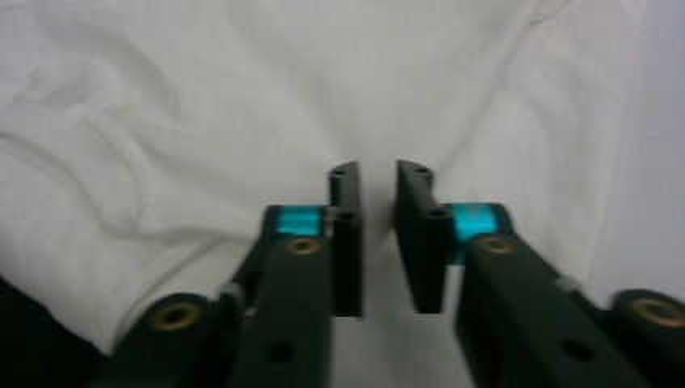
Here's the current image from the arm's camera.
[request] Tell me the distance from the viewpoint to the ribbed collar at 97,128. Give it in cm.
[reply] 16.4 centimeters from the camera.
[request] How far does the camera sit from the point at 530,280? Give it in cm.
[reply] It's 6.2 centimeters away.
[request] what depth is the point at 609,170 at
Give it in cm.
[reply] Roughly 11.5 centimeters from the viewpoint.
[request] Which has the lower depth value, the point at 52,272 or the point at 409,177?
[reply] Should be the point at 409,177.
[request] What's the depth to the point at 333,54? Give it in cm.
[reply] It's roughly 16.4 centimeters from the lens.
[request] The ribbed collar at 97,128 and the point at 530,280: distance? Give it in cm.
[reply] I'd say 18.6 centimeters.
